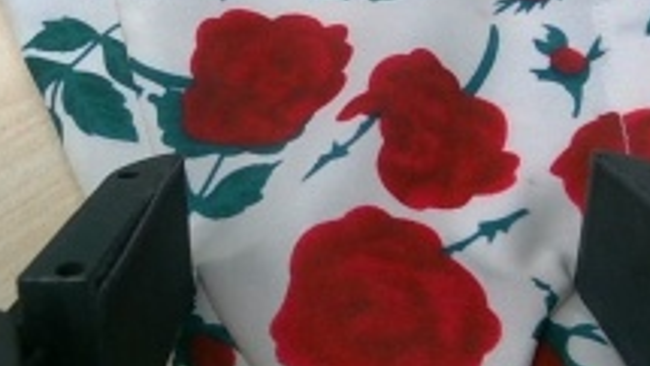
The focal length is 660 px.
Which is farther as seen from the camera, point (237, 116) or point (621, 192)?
point (237, 116)

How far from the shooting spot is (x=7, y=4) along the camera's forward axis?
0.465 feet

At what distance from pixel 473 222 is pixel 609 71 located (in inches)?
1.48

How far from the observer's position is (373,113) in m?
0.106

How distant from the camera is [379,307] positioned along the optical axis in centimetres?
9.1

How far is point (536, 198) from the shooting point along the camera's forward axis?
97 mm

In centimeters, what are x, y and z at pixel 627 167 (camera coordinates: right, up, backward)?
(4.0, 0.2, -8.7)

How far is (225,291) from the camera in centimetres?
9.3

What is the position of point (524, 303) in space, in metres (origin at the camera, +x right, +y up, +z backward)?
(0.027, -0.017, -0.090)

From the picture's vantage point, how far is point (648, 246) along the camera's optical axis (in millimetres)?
79

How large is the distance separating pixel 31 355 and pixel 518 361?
0.058m

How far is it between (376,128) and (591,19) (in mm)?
46

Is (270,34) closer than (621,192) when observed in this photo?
No

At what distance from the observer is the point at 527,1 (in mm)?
121

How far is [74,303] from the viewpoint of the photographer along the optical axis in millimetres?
65

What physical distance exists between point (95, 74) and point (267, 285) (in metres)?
0.055

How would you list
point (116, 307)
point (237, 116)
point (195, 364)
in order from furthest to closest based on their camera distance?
point (237, 116) → point (195, 364) → point (116, 307)
